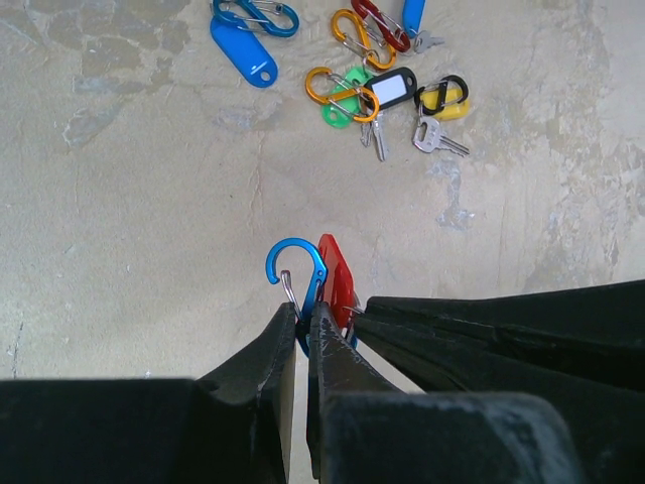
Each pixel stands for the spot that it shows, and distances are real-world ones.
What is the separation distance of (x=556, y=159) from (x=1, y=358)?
1.375ft

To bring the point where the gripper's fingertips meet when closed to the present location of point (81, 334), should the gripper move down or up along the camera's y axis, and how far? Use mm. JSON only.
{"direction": "down", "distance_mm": 20}

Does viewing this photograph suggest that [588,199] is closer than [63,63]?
No

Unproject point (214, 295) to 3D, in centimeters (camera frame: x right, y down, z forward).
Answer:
(-6.5, 2.9, 22.6)

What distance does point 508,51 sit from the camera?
327 millimetres

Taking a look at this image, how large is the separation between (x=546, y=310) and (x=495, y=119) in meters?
0.282

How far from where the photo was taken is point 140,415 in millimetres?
31

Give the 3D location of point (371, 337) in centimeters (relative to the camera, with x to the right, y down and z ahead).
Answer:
(1.3, 2.7, 11.4)

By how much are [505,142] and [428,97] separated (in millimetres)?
86

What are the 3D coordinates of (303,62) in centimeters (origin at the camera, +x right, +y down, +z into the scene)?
(-1.5, -11.8, 25.0)

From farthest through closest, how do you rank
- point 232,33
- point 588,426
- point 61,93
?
1. point 232,33
2. point 61,93
3. point 588,426

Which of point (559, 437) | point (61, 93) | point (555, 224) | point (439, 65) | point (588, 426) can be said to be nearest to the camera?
point (559, 437)

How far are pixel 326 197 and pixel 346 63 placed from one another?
9.3 cm

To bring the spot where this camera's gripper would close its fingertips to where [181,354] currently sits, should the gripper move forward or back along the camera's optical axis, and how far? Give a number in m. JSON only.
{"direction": "forward", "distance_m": 0.070}

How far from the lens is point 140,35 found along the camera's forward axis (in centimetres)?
21.1

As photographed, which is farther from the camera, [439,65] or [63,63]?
[439,65]

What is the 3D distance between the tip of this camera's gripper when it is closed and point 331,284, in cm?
1.4

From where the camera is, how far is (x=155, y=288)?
21.3 cm

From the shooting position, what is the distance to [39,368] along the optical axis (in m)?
0.190

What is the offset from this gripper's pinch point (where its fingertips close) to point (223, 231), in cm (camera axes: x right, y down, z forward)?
(-5.2, -3.3, 8.0)

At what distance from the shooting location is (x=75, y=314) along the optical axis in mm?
197

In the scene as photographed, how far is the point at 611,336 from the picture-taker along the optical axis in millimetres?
68

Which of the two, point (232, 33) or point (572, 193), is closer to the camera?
point (232, 33)

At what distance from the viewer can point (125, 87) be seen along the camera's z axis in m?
0.208

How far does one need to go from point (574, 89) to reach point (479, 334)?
37.7 cm

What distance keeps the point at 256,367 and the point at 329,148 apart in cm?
19.6

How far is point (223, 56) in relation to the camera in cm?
22.9
